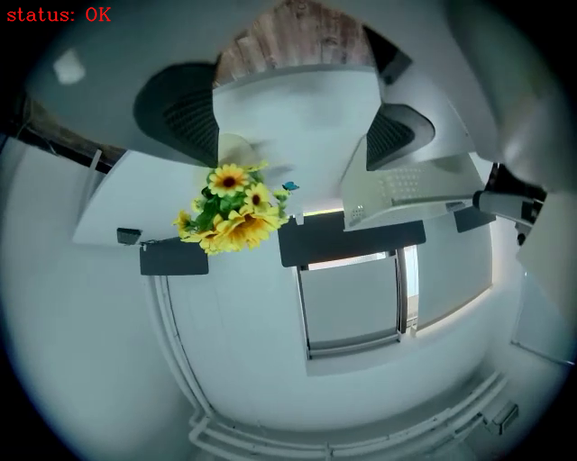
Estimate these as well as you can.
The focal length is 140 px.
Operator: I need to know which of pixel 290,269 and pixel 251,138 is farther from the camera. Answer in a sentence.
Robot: Pixel 290,269 is deeper.
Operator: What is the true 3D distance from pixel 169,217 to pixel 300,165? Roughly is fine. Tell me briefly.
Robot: Close to 20 inches.
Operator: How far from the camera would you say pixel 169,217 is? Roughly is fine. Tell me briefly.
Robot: Around 16 inches.
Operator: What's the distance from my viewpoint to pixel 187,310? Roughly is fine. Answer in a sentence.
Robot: I'd say 32 inches.
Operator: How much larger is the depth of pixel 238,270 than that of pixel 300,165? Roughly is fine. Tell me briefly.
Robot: by 19 inches
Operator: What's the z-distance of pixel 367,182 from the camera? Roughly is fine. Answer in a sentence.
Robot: I'd estimate 8 inches.
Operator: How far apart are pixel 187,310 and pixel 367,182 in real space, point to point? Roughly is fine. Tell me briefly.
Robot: About 51 inches.
